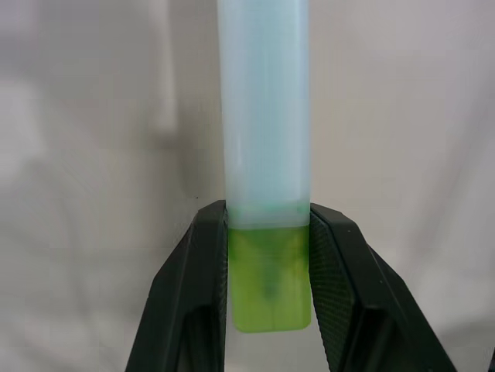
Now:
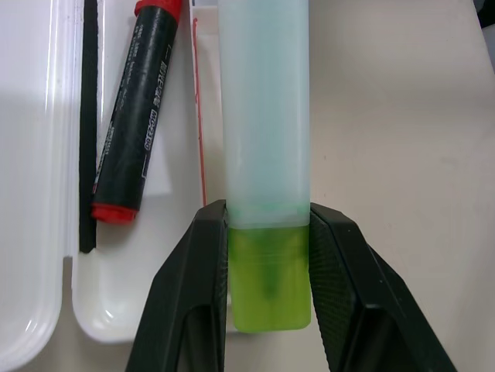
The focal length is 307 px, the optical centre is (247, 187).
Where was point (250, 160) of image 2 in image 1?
moved
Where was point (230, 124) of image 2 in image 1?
moved
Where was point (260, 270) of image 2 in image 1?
moved
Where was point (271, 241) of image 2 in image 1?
moved
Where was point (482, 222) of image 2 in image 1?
out of view
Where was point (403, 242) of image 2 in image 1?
out of view
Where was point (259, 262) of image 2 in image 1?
moved
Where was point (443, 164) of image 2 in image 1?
out of view
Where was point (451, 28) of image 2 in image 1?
out of view
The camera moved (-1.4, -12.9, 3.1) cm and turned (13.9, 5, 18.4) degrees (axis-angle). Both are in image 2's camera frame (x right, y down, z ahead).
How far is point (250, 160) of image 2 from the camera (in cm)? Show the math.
Match in image 1: it moved, so can't triangulate
Estimated depth ≈ 8.7 cm
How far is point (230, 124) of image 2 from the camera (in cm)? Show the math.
Match in image 1: it moved, so can't triangulate
Estimated depth ≈ 8.9 cm
